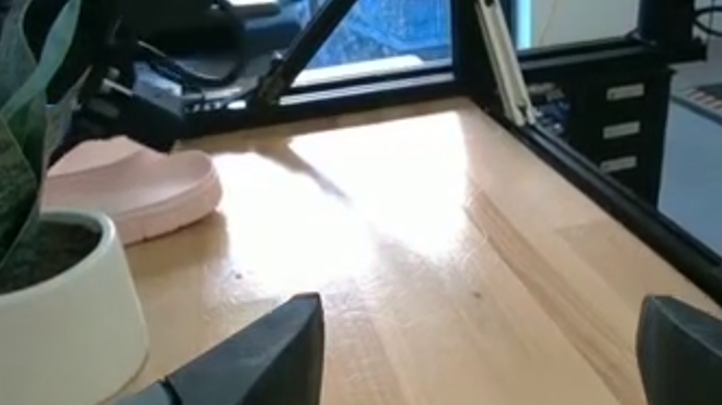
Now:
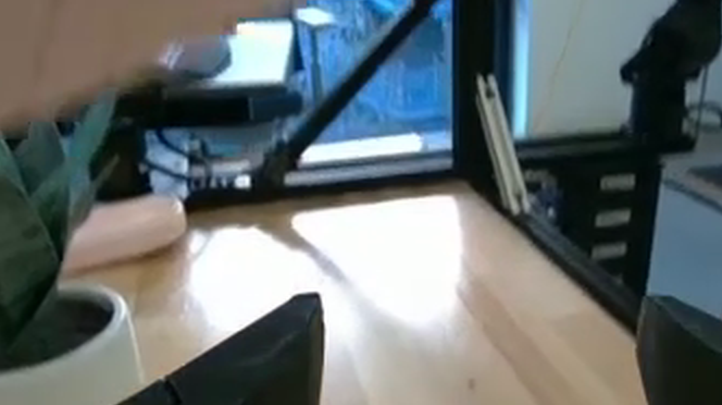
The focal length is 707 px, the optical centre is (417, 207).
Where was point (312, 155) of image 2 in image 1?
[307, 75]
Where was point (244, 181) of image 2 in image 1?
[239, 104]
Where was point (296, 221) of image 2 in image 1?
[295, 143]
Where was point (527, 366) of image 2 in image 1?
[535, 277]
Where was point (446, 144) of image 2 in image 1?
[446, 58]
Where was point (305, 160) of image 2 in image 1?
[300, 80]
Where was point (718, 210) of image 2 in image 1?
out of view
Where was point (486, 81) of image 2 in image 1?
out of view
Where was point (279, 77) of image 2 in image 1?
out of view
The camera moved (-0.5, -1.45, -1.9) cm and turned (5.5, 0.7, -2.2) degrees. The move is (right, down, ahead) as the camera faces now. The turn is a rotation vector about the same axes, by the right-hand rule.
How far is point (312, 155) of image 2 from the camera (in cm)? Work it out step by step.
Same point in image 1: (307, 75)
Lens distortion: small
Without the rotation = (307, 75) rotated by (-5.5, -0.7, 2.2) degrees = (303, 140)
Parallax in y = 140 - 155 = -15 px
Pixels from centre = 140 - 207 = -67 px
Depth = (focal length * move down - pixels from centre * move ahead) / parallax = (707 * (-1.45) - (-67) * (-1.9)) / (-15) = (-1025.15 - 127.3) / (-15) = -1152.45 / (-15) = 76.8 cm
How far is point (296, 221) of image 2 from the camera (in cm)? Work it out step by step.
Same point in image 1: (295, 143)
Lens distortion: small
Without the rotation = (295, 143) rotated by (-5.5, -0.7, 2.2) degrees = (288, 206)
Parallax in y = 206 - 221 = -15 px
Pixels from centre = 206 - 207 = -1 px
Depth = (focal length * move down - pixels from centre * move ahead) / parallax = (707 * (-1.45) - (-1) * (-1.9)) / (-15) = (-1025.15 - 1.9) / (-15) = -1027.05 / (-15) = 68.5 cm
